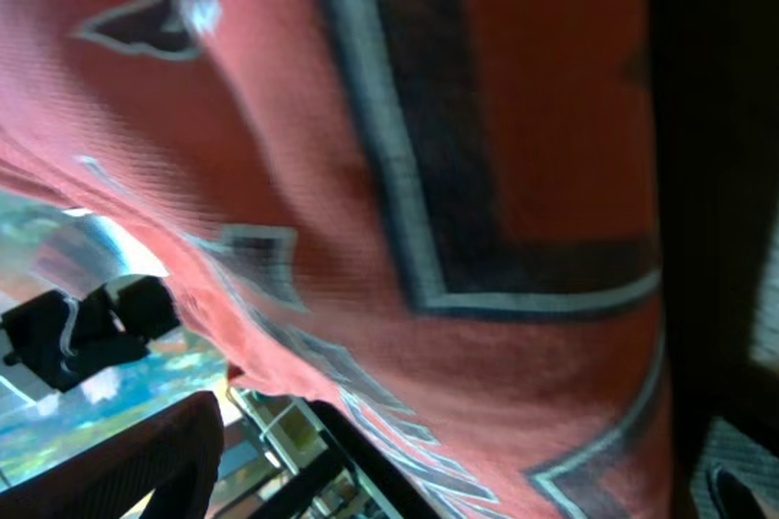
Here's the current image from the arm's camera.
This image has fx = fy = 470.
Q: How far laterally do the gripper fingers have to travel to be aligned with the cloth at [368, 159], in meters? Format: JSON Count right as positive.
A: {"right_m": -0.010}
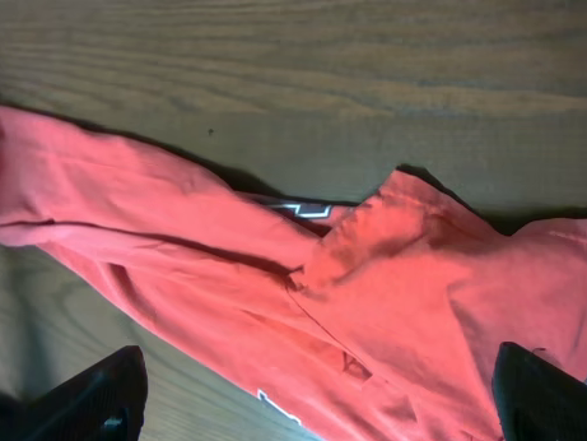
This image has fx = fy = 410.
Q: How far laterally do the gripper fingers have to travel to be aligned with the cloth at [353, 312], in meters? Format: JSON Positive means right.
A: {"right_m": 0.024}
